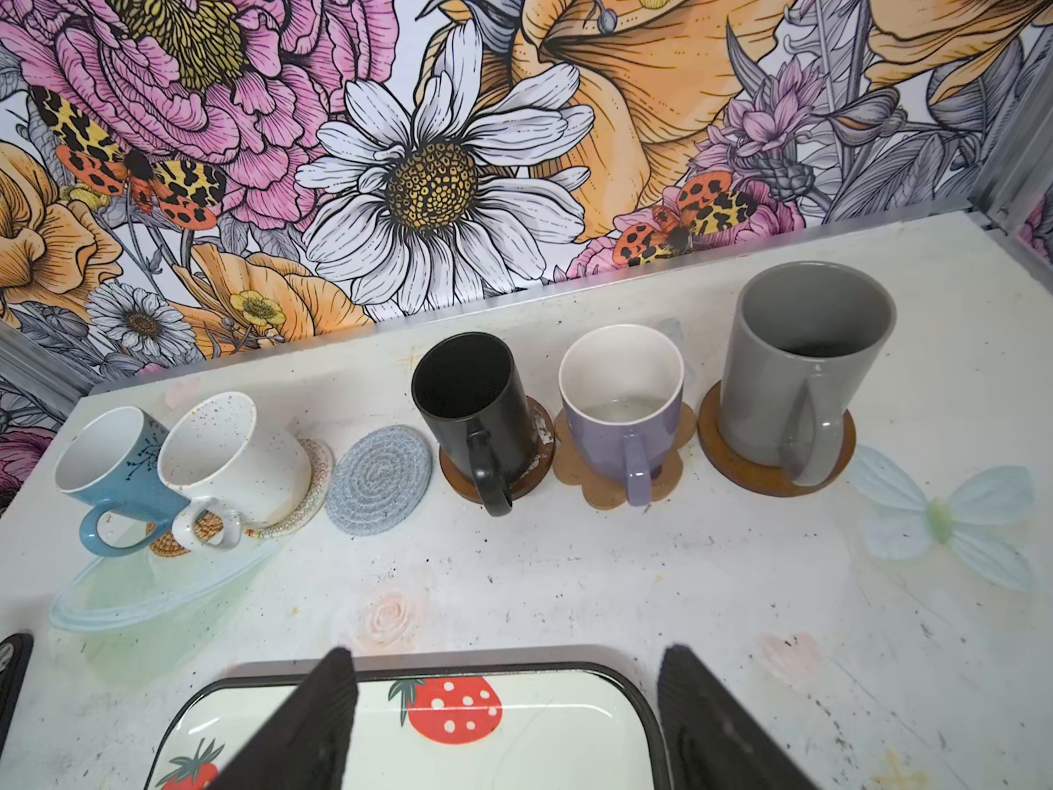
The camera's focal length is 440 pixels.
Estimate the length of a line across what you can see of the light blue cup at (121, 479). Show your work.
Real size ≈ 13.6 cm
Endpoints: (96, 419), (149, 544)
Size in the image = √((149 - 96)² + (544 - 419)²) = 136 px
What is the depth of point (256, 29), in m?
0.364
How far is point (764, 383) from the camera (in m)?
0.275
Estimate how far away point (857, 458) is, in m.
0.334
